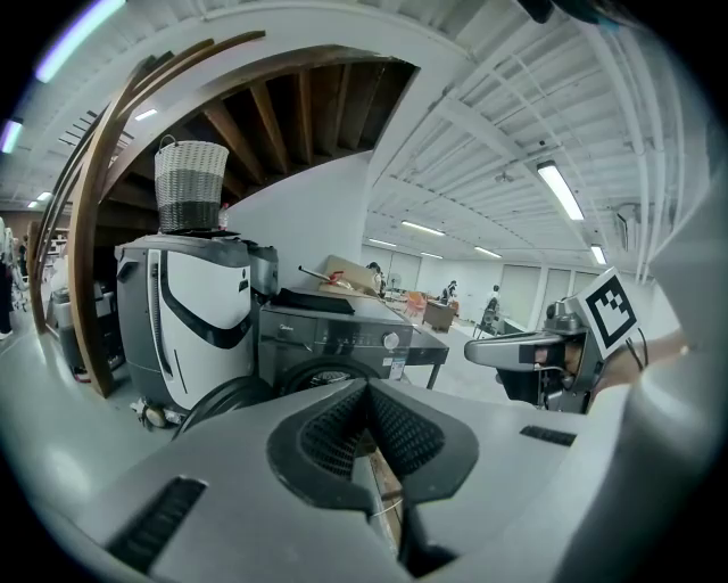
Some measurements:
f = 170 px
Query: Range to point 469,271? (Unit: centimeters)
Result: 557 centimeters.
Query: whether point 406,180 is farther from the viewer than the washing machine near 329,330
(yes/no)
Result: Yes.
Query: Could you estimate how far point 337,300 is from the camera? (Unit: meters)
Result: 0.88 meters.
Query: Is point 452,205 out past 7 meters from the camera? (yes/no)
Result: No.
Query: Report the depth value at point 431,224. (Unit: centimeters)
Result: 418 centimeters.
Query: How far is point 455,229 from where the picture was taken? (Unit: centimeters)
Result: 402 centimeters.
